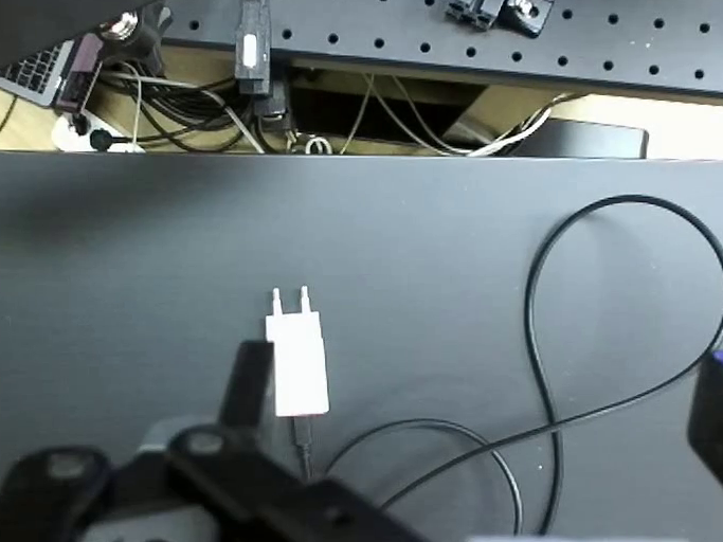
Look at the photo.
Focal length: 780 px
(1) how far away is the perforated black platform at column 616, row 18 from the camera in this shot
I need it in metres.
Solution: 0.537
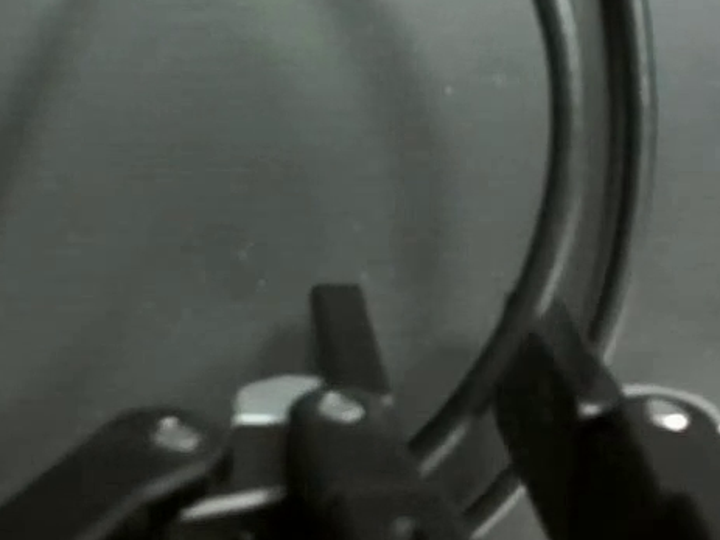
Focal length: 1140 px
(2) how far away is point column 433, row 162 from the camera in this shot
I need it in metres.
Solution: 0.192
